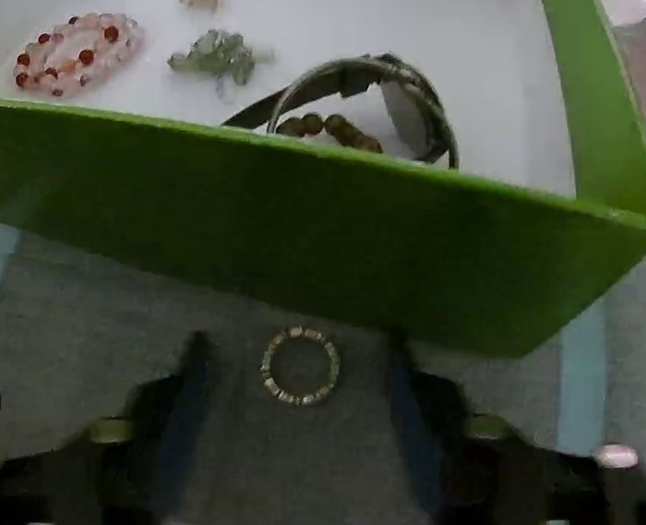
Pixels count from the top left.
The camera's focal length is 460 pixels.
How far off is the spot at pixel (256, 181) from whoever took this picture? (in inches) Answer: 3.2 in
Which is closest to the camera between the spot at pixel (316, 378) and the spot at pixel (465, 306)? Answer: the spot at pixel (465, 306)
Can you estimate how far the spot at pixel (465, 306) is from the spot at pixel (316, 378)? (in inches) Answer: 1.8 in
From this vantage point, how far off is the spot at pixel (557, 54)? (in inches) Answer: 5.3 in
